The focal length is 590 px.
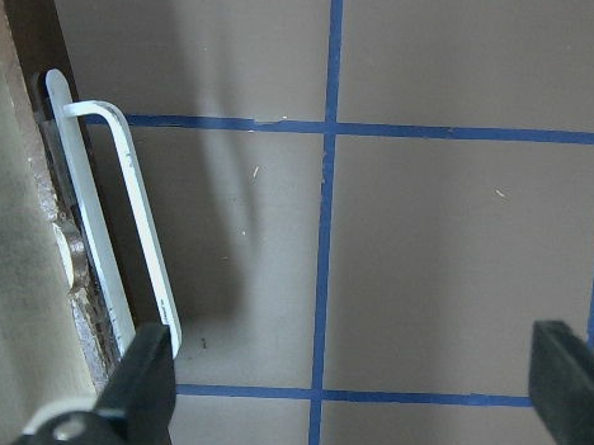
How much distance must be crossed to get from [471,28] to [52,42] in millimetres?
311

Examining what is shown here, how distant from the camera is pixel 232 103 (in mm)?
483

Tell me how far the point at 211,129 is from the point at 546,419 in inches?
15.42

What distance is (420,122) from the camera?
482 mm

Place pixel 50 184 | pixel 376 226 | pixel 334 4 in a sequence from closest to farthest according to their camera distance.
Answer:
pixel 50 184, pixel 334 4, pixel 376 226

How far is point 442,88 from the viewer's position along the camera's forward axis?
18.73 inches

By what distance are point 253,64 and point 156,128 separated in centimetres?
9.6

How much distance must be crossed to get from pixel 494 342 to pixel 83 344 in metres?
0.347

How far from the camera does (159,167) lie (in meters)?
0.495

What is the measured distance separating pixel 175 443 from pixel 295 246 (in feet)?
0.691

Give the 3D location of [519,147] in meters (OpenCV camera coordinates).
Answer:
(0.184, -0.062, 0.484)

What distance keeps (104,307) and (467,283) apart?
305mm

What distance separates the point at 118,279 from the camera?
0.358m

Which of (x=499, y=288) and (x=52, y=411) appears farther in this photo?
(x=499, y=288)

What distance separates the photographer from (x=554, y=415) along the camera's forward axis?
13.3 cm

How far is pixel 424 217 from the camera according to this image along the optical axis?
0.497m

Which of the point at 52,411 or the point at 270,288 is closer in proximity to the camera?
the point at 52,411

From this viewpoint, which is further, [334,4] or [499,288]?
[499,288]

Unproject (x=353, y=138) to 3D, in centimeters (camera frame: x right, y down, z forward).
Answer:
(4.7, -6.9, 48.6)

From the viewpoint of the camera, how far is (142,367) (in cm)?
12.4

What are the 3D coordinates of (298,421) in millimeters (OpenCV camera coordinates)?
(2, 177, 537)

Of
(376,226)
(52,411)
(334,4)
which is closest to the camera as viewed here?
(52,411)

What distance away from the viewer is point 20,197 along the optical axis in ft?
1.277
